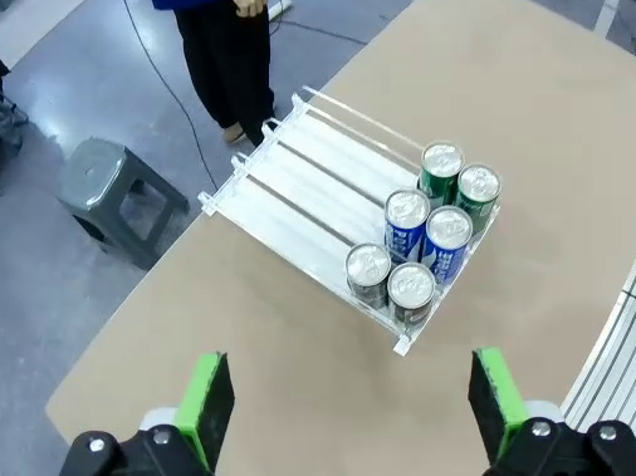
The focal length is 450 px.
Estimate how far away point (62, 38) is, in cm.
235.7
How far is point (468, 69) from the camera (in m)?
0.77
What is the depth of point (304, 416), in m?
0.55
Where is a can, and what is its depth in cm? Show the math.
Pixel: (407, 209)
Edges: (385, 226), (424, 226)
Span in pixels = 424 - 385 = 39 px
True span ≈ 4.4 cm
Depth = focal length · true span / span in pixels = 450 · 4.4 / 39 = 50.8 cm
